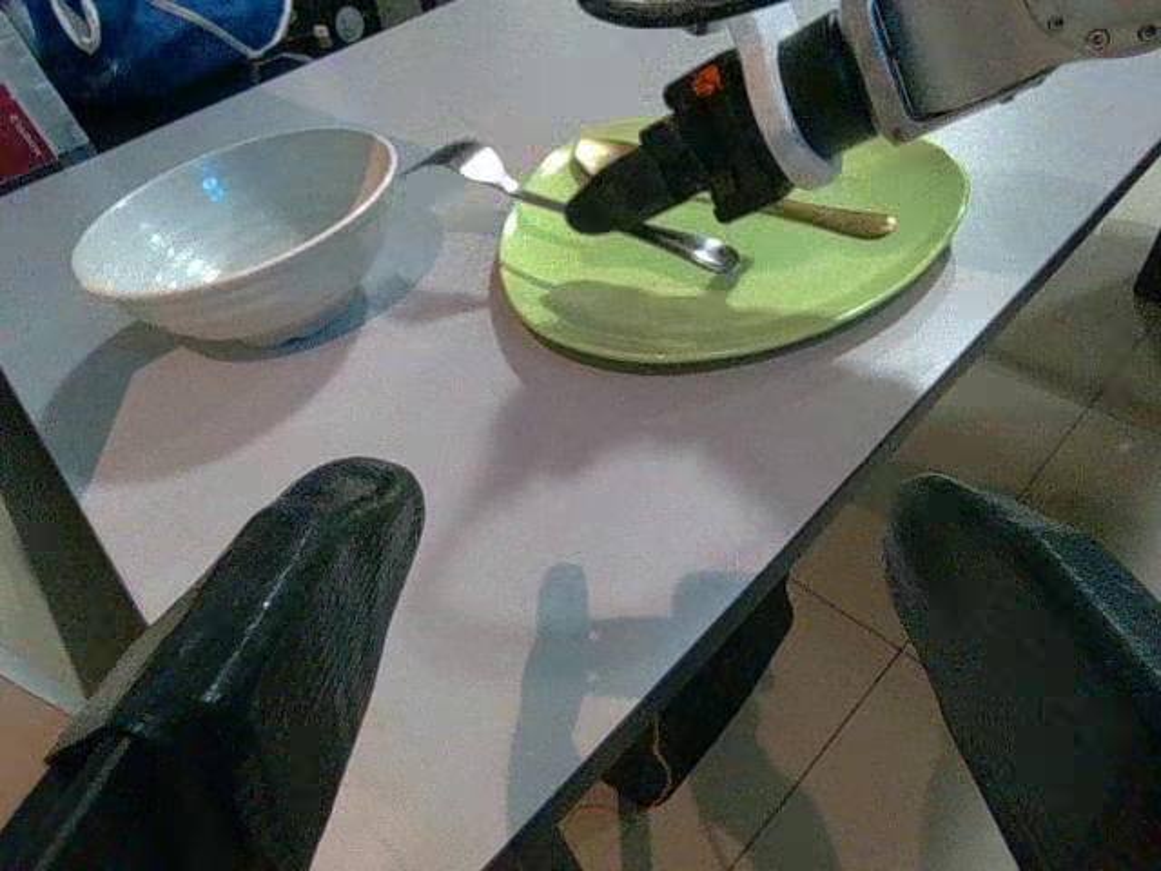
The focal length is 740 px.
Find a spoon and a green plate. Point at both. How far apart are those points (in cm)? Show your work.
Spoon: at (848, 225), depth ≈ 34.8 cm
Green plate: at (610, 298), depth ≈ 34.3 cm
Difference across the image ≈ 11.8 cm
Depth difference = 34.8 − 34.3 = 0.5 cm
Straight-line distance = √(difference across the image² + depth difference²) = √(11.8² + 0.5²) = 11.8 cm
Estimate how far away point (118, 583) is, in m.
0.283
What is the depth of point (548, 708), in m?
0.217
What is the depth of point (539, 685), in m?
0.222
